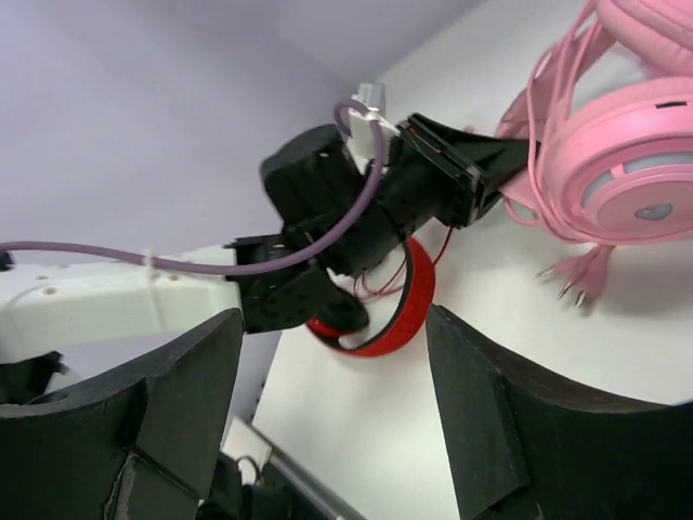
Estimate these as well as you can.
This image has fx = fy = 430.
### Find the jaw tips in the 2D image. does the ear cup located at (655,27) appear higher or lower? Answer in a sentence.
In the 2D image, the ear cup located at (655,27) appears higher than the jaw tips.

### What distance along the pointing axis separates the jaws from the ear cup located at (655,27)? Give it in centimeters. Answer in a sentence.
The along-axis distance from the fingertips to the ear cup located at (655,27) works out to 13.1 cm.

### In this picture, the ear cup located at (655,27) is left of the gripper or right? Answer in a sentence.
To reach the ear cup located at (655,27), the hand has to go right.

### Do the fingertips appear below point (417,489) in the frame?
No.

